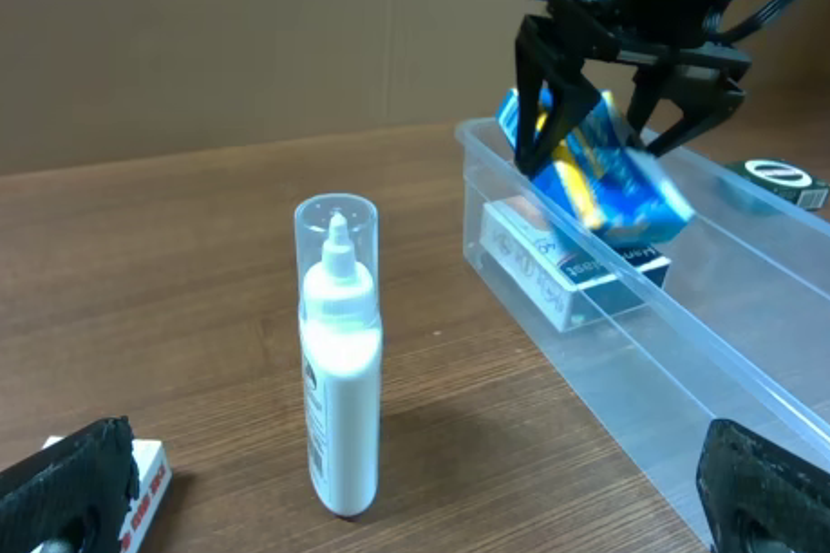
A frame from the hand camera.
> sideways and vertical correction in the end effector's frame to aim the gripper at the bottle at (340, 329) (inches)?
Left by 1.1 in and down by 1.8 in.
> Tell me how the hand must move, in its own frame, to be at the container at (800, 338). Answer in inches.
Right by 8.5 in, down by 4.9 in and forward by 8.0 in.
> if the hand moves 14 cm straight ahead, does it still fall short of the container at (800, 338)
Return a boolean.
True
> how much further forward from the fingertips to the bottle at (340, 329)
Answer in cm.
10.2 cm.
